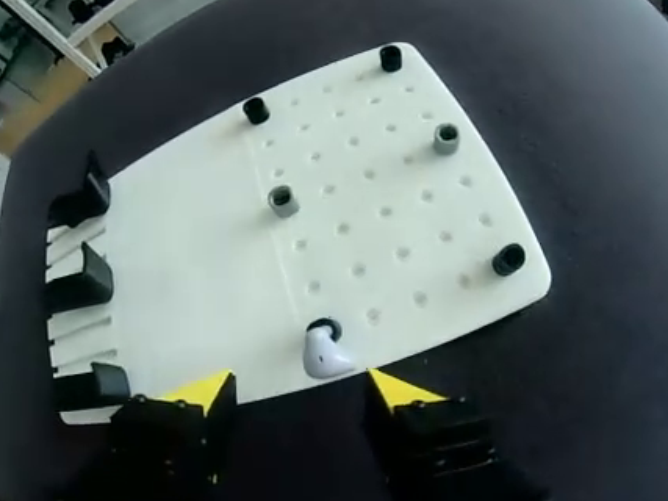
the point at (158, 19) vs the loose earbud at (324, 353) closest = The loose earbud at (324, 353).
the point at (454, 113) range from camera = 5.9 inches.
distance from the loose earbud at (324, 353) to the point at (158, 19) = 76.9 inches.
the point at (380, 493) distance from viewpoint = 4.5 inches.
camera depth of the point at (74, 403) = 4.9 inches.
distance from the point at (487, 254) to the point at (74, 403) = 8.7 inches.
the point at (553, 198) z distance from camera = 5.4 inches.
